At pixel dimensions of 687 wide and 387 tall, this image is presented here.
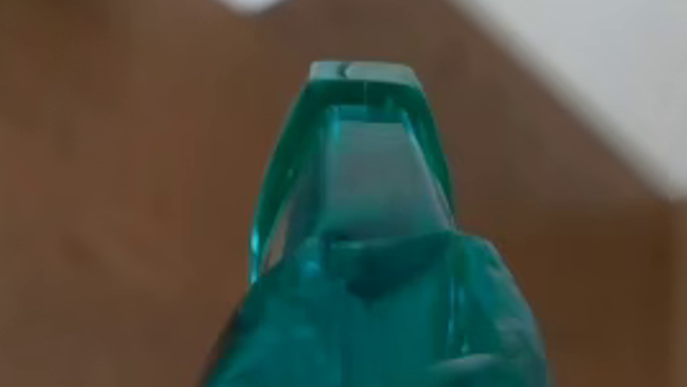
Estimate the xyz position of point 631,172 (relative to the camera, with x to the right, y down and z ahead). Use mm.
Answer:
(368, -27, 1059)

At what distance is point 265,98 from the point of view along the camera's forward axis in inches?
23.08

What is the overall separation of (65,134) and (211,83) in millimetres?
115

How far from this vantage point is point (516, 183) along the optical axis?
839 millimetres

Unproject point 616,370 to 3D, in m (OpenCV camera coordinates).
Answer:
(0.319, 0.206, 0.978)

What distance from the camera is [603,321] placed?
0.965 metres

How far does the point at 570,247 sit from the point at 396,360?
2.875ft

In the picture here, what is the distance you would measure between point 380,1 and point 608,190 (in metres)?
0.455

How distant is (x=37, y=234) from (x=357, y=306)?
0.403m

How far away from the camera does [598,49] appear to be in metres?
0.825

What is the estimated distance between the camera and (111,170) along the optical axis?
0.488 m

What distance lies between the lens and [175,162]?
0.524 metres

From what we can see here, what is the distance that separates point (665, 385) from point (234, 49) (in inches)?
30.65

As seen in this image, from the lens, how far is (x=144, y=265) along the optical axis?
1.642 feet

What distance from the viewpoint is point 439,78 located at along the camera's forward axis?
2.475 feet

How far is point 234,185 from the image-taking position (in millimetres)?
560

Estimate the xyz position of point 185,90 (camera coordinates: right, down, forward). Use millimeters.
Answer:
(-101, -66, 533)
